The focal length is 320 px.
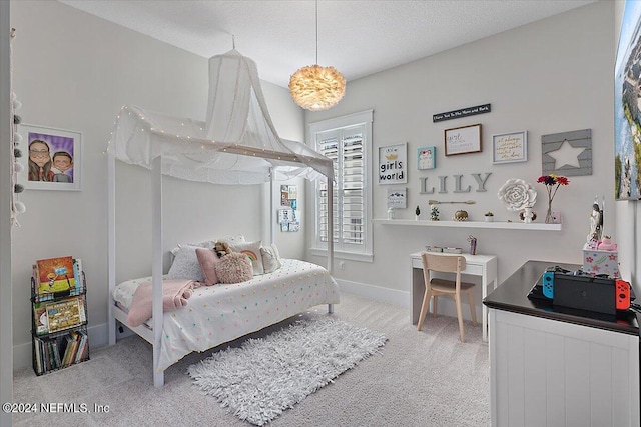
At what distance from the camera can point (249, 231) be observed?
4293 millimetres

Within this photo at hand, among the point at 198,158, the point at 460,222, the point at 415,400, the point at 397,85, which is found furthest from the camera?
the point at 397,85

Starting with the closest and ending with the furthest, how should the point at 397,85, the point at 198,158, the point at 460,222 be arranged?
the point at 198,158 → the point at 460,222 → the point at 397,85

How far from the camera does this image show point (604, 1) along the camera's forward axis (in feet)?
9.07

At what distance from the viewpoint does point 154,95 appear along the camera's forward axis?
340cm

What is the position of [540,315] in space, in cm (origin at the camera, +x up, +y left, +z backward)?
(-45, -97, -142)

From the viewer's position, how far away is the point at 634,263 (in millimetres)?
1549

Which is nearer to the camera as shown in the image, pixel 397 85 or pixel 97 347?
pixel 97 347

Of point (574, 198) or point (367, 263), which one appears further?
point (367, 263)

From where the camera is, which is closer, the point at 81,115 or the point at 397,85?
the point at 81,115

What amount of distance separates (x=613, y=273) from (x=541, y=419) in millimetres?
789

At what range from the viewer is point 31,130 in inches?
103

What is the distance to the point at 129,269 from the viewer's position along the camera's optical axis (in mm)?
3221

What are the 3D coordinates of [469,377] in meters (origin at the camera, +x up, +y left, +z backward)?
(-1.22, -1.11, -2.38)

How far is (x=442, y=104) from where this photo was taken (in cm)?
368

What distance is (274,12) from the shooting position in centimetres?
289

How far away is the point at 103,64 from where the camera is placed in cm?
302

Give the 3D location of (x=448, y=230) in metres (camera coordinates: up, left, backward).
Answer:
(-0.19, -1.46, -3.65)

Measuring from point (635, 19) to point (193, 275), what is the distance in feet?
11.2

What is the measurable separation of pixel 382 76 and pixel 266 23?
5.65 feet

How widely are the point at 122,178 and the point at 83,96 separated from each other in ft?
2.57

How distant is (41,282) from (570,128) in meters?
4.67

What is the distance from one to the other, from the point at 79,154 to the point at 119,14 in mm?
1341
